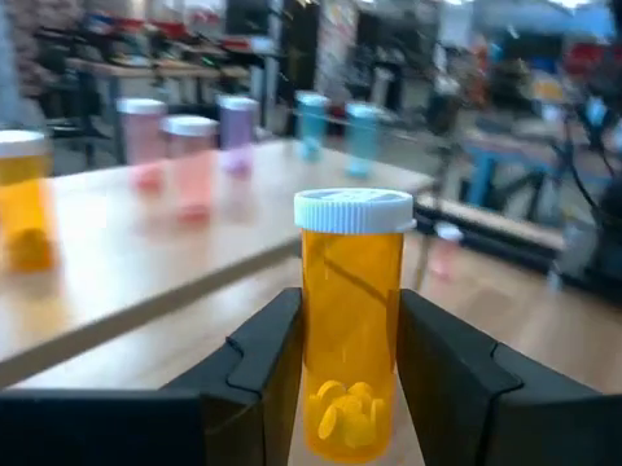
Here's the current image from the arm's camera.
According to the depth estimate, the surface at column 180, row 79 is 11.4 feet from the camera.
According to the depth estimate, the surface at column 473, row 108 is 16.6 feet from the camera.
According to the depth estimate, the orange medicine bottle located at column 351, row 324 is 0.3 feet from the camera.
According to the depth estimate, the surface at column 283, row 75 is 13.4 feet from the camera.
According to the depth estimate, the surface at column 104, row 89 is 10.2 feet from the camera.
